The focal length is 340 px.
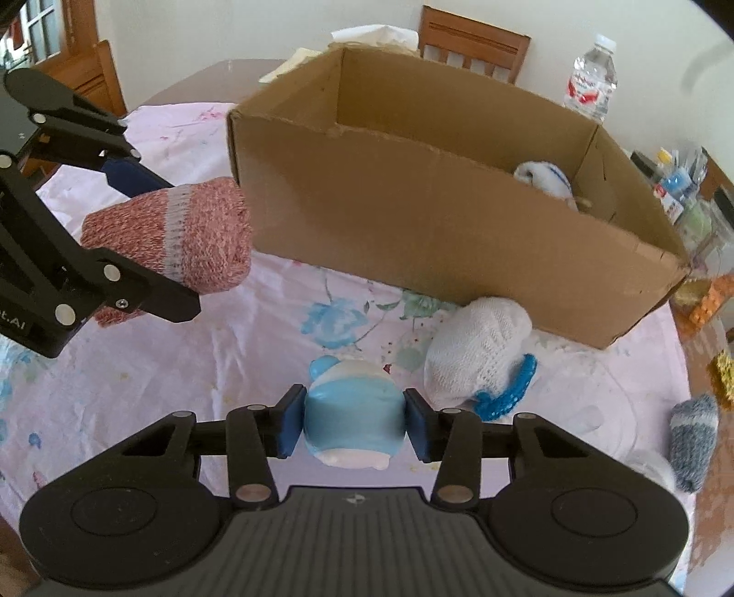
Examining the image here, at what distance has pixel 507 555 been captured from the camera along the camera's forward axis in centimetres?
3.9

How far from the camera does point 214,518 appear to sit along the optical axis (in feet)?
0.153

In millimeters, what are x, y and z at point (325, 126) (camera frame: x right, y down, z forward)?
(-30, -192, 308)

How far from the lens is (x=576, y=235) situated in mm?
147

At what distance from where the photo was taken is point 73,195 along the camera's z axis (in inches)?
10.11

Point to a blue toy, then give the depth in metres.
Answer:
[354,423], 0.115 metres

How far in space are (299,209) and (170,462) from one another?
16.1 centimetres

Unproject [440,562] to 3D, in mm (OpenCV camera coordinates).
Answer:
(13, 36, 39)

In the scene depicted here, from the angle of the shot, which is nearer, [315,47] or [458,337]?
[458,337]

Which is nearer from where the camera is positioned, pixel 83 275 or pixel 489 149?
pixel 83 275

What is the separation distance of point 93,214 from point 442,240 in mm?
182

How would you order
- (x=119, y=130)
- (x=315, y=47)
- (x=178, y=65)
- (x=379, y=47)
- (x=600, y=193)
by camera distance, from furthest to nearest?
(x=178, y=65) → (x=315, y=47) → (x=379, y=47) → (x=600, y=193) → (x=119, y=130)

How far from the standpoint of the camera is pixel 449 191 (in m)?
0.153

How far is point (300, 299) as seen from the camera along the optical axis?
0.712ft

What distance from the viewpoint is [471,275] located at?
0.197 metres

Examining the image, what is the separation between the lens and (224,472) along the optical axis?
15.1 cm

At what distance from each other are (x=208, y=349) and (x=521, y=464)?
176mm

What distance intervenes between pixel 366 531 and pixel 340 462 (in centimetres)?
7.1
